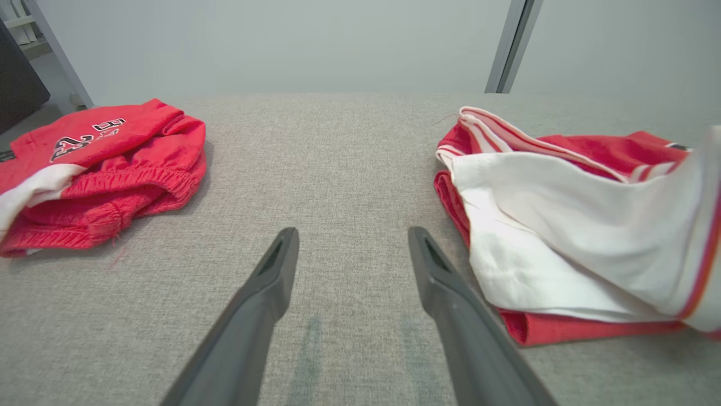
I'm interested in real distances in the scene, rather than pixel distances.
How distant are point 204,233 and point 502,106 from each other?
343 mm

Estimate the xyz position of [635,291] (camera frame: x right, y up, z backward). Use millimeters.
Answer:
(118, -32, -113)

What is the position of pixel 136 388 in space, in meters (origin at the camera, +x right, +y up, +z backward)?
(-0.105, -0.081, -0.123)

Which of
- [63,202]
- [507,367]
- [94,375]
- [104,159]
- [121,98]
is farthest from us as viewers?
[121,98]

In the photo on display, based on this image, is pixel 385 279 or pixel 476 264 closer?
pixel 476 264

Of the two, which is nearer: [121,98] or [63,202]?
[63,202]

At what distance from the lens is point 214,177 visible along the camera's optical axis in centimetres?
22.3

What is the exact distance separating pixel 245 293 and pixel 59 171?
192 millimetres

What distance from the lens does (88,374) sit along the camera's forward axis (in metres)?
0.126

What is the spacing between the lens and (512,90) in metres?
0.662

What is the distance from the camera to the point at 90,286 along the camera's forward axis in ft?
0.513

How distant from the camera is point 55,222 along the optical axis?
0.172m

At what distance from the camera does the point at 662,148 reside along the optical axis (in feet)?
0.535

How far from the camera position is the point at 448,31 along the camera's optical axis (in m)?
0.568

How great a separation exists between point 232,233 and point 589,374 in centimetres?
21.0

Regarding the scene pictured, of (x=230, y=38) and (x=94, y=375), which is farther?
(x=230, y=38)

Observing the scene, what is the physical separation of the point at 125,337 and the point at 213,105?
0.994 ft

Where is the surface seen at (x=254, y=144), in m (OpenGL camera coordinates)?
(-0.101, 0.069, -0.260)

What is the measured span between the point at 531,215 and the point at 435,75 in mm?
596

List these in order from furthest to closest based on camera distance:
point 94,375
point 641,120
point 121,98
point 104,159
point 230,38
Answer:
point 121,98 > point 230,38 > point 641,120 > point 104,159 > point 94,375

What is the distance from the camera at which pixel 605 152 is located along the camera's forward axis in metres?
0.176

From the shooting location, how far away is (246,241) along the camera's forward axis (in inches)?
6.92

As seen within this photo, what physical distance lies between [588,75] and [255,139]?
2.544 ft
